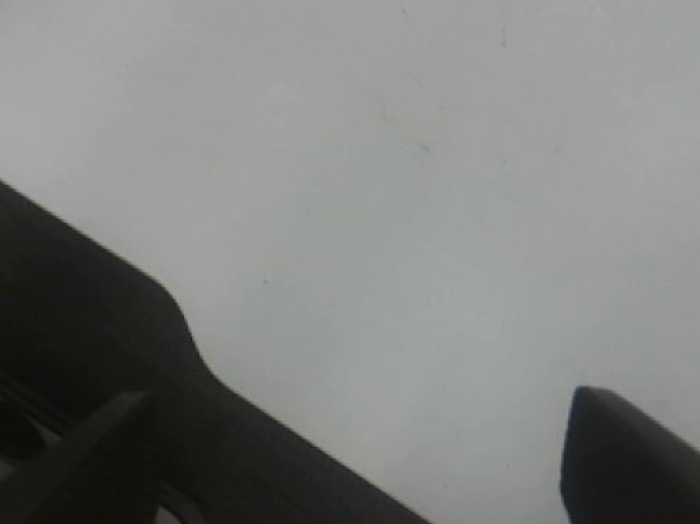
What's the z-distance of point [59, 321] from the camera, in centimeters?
approx. 96.7 cm
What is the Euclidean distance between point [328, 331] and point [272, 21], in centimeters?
approx. 17.7 cm
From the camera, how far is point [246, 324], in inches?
approx. 14.2 in
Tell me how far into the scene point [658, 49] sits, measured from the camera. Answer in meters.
approx. 0.406 m
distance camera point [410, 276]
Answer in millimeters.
approx. 369 mm
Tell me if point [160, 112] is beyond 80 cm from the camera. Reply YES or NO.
NO
